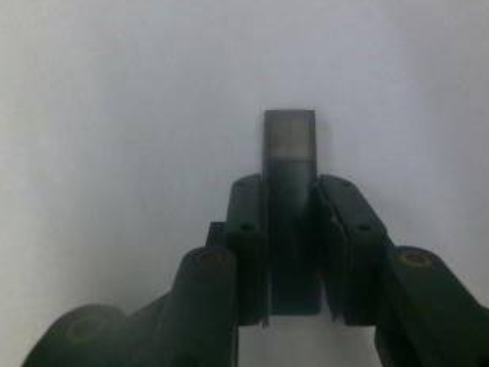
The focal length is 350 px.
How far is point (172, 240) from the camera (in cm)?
11.5
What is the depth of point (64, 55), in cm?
12.1
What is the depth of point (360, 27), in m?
0.116
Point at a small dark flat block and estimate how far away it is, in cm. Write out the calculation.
Position in the image: (289, 189)
Edge pixels: (288, 110), (294, 314)
Size in pixels = sqrt((294 - 288)^2 + (314 - 110)^2) = 204 px
Actual size: about 5.2 cm
Depth = focal length * actual size / size in pixels = 350 * 5.2 / 204 = 8.9 cm
